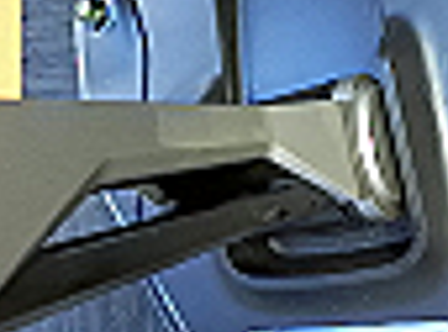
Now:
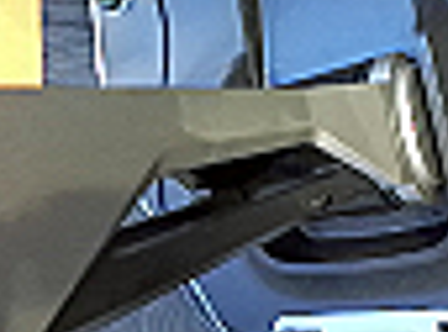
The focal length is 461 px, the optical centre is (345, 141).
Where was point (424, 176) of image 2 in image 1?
[381, 191]
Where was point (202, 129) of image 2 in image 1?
[150, 140]
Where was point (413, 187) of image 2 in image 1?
[371, 202]
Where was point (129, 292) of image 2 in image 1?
[67, 289]
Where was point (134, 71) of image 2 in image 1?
[115, 87]
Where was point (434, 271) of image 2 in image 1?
[397, 286]
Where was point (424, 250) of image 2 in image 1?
[383, 265]
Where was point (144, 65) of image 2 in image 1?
[125, 82]
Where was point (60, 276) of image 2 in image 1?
out of view
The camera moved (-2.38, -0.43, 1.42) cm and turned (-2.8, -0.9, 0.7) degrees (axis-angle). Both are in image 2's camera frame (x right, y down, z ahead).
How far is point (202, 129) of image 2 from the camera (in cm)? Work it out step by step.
Match in image 1: (150, 140)
Lens distortion: small
Without the rotation = (150, 140) rotated by (2.8, 0.9, -0.7) degrees = (158, 120)
Parallax in x = 158 - 202 = -44 px
Pixels from centre = 158 - 345 = -187 px
Depth = (focal length * move right - pixels from centre * move ahead) / parallax = (461 * (-2.38) - (-187) * 1.42) / (-44) = (-1097.18 - (-265.54)) / (-44) = -831.64 / (-44) = 18.9 cm
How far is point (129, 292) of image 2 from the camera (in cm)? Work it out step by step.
Match in image 1: (67, 289)
Lens distortion: small
Without the rotation = (67, 289) rotated by (2.8, 0.9, -0.7) degrees = (82, 267)
Parallax in x = 82 - 129 = -47 px
Pixels from centre = 82 - 345 = -263 px
Depth = (focal length * move right - pixels from centre * move ahead) / parallax = (461 * (-2.38) - (-263) * 1.42) / (-47) = (-1097.18 - (-373.46)) / (-47) = -723.72 / (-47) = 15.4 cm
